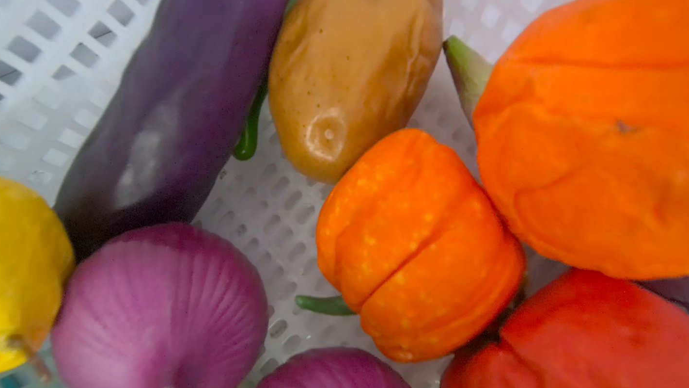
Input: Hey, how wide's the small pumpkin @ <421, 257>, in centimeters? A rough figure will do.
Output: Something like 5 centimeters.
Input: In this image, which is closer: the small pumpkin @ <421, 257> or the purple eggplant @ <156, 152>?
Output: The small pumpkin is closer to the camera.
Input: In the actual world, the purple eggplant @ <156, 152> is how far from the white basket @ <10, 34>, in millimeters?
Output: Roughly 59 millimeters.
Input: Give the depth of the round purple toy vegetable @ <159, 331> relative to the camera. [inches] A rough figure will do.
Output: It's 4 inches away.
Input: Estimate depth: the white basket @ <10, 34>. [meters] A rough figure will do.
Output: The white basket @ <10, 34> sits about 0.11 meters away.
